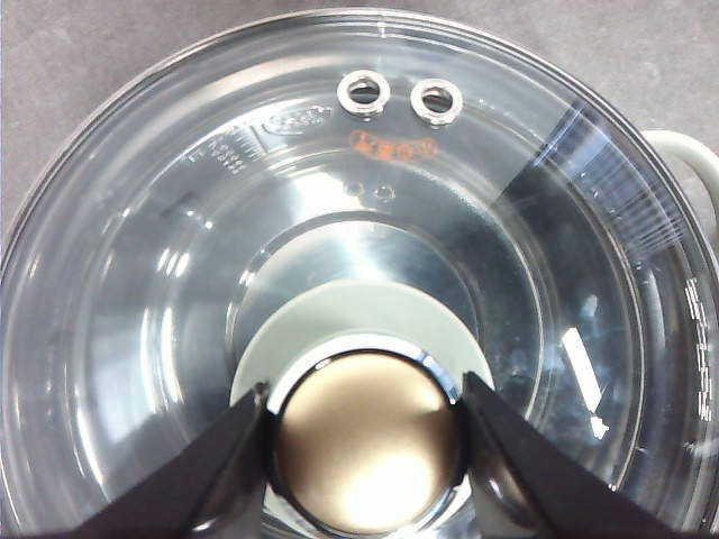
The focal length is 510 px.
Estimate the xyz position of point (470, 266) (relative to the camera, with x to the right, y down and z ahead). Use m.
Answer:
(0.053, -0.001, 0.280)

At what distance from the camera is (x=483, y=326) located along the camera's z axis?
28.1 centimetres

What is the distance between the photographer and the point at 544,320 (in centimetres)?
26.1

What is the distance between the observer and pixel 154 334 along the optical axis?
0.232 meters

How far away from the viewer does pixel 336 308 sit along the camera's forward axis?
13.4 centimetres

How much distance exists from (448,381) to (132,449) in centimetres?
15.4

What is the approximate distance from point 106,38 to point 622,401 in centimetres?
33.2

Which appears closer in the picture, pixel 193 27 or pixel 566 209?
pixel 566 209

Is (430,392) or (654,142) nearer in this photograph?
(430,392)

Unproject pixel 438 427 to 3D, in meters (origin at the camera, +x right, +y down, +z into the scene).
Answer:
(0.014, 0.034, 0.110)

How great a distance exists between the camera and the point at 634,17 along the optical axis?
0.316 m

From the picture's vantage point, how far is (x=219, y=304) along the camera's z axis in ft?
0.855

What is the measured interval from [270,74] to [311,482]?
130 millimetres

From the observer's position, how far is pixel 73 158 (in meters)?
0.165

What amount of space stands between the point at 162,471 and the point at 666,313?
0.175 meters

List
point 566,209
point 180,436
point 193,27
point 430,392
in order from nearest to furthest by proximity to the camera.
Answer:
point 430,392
point 566,209
point 180,436
point 193,27

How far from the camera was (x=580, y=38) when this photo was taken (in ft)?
1.033

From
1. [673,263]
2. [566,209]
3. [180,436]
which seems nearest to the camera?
[673,263]

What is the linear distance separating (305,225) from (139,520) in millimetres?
205

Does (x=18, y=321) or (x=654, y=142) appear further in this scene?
(x=654, y=142)

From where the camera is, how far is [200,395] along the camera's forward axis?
25.4cm

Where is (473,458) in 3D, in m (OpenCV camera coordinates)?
(0.021, 0.040, 0.108)
